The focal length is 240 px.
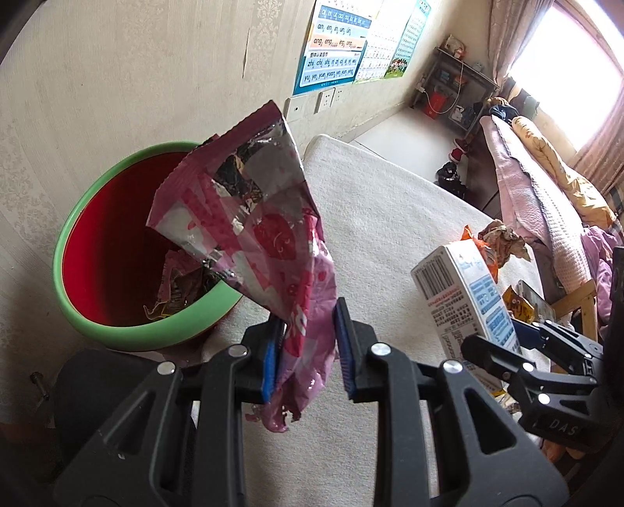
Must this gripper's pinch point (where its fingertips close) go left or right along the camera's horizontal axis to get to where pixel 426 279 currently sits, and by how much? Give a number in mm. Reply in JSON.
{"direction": "right", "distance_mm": 81}

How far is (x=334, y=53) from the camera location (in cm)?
55.9

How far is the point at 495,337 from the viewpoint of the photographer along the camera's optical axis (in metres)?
0.113

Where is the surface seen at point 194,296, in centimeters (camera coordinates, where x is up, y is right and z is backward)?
(-7.9, -17.8, -33.3)

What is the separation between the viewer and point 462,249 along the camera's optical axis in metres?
0.145

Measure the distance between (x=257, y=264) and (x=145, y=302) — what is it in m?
0.334

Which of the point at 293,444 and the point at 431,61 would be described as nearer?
the point at 293,444

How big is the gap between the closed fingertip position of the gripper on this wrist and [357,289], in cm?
11.3

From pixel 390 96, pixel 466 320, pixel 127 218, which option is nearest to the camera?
pixel 466 320

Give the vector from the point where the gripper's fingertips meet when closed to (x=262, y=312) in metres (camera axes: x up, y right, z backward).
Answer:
(-0.021, -0.040, -0.063)

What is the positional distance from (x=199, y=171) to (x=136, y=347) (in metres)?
0.135

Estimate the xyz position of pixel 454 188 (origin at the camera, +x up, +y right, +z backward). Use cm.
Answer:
(32.6, 82.0, -116.3)

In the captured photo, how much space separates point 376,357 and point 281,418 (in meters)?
0.055

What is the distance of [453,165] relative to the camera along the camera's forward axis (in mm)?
1270

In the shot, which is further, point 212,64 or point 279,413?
point 212,64

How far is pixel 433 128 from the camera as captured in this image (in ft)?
5.737

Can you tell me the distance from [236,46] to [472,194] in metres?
1.223

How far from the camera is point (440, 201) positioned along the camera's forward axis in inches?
14.03

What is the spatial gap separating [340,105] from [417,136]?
3.223ft

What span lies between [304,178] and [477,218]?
1.350 ft

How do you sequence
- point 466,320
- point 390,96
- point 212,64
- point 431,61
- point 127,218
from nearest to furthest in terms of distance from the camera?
point 466,320 → point 127,218 → point 212,64 → point 390,96 → point 431,61

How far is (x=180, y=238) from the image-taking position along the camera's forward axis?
9.2cm

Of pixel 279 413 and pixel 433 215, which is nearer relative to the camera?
pixel 279 413

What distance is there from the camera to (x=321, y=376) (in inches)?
3.86

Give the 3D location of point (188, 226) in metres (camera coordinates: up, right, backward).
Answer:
(0.008, -0.052, -0.093)

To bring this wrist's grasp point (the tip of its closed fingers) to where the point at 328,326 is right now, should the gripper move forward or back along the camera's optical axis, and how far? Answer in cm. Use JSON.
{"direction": "back", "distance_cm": 2.7}

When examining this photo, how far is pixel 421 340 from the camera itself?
0.216 metres
